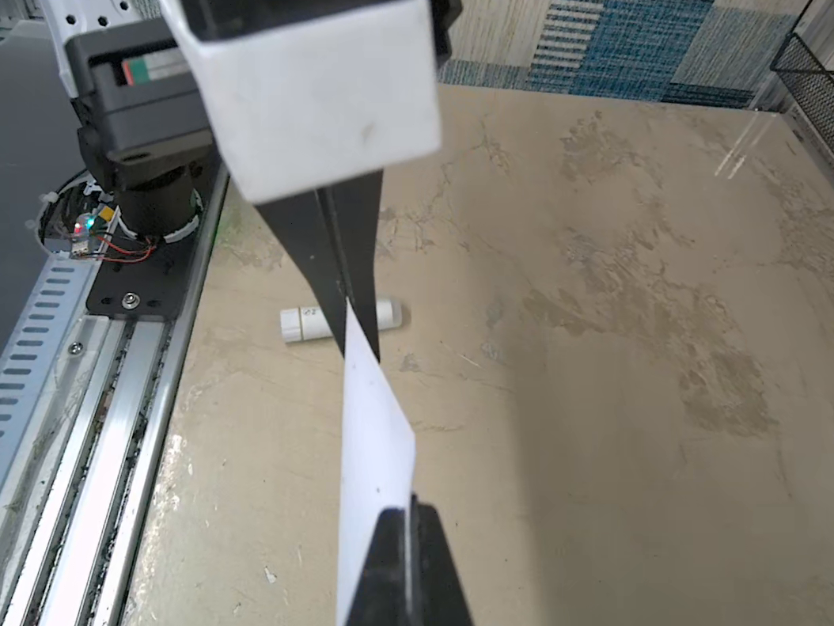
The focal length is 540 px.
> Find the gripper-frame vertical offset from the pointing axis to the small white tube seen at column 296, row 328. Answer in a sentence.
The TCP, moving up or down in the gripper's own frame to center on the small white tube seen at column 296, row 328, needs to go 6.3 inches down.
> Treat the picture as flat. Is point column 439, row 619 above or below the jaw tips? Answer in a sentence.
Point column 439, row 619 appears below the jaw tips in the picture.
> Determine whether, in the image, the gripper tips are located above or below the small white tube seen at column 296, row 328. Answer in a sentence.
In the image, the gripper tips are below the small white tube seen at column 296, row 328.
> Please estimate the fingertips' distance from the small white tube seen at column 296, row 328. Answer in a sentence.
The distance separating the small white tube seen at column 296, row 328 from the fingertips is 13.3 inches.
